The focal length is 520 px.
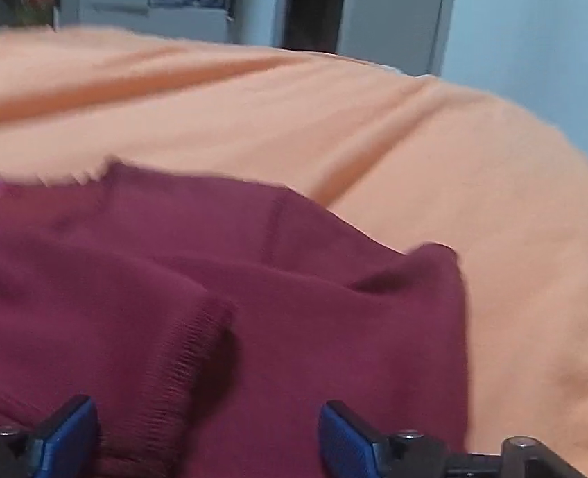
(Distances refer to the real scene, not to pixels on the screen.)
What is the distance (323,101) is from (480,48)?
104.35 inches

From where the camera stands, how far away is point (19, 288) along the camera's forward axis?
0.187 meters

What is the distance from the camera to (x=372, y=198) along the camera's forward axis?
1.156ft

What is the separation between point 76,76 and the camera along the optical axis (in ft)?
1.590

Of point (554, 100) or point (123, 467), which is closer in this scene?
point (123, 467)

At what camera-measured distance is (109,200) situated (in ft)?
0.889

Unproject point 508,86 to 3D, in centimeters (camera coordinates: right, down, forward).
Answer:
(126.6, -88.5, 272.6)

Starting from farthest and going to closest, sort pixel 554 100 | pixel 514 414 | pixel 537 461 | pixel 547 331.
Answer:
pixel 554 100
pixel 547 331
pixel 514 414
pixel 537 461

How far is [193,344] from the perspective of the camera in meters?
0.177

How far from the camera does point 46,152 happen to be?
1.177 feet

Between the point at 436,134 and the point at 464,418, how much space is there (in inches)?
13.43

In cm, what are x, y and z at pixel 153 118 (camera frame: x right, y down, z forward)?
(-12.2, -10.9, 43.9)

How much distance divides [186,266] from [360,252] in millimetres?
102

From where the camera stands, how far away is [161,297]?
0.194 metres

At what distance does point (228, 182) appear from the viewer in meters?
0.306

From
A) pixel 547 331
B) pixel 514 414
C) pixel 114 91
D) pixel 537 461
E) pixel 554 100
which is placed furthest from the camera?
pixel 554 100

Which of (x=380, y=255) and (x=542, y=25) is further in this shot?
(x=542, y=25)

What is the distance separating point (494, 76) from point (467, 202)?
2.847 meters

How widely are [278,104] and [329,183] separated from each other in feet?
0.570

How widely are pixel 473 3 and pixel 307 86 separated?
101.50 inches

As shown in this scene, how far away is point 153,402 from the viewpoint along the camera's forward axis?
0.158m

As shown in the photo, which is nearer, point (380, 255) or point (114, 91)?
point (380, 255)

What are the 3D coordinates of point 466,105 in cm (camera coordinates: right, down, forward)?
(20.8, -15.8, 57.7)
